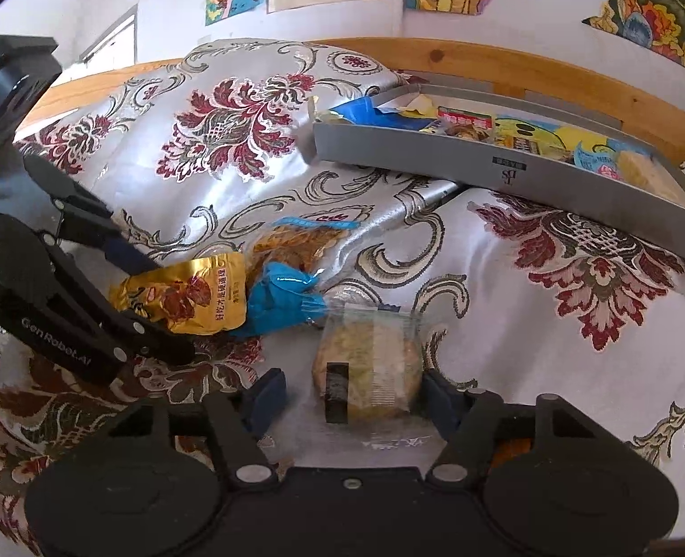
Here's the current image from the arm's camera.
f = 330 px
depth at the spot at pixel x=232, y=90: 329 mm
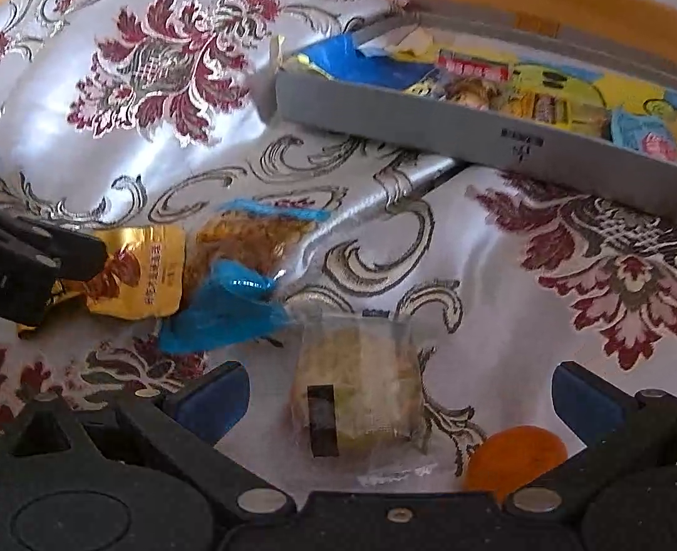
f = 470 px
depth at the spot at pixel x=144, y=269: 226 mm
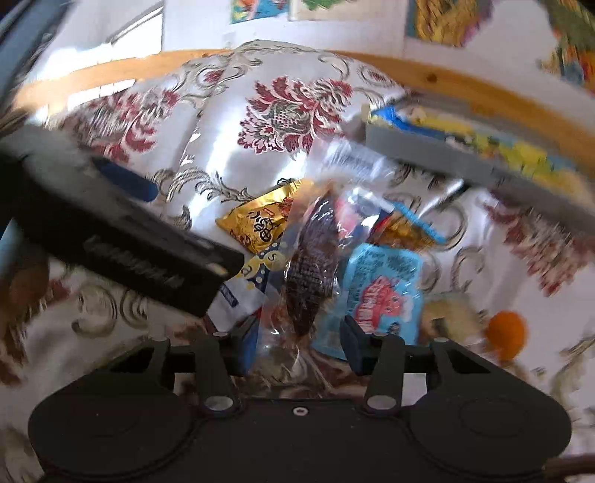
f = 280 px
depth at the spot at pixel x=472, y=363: 70 mm
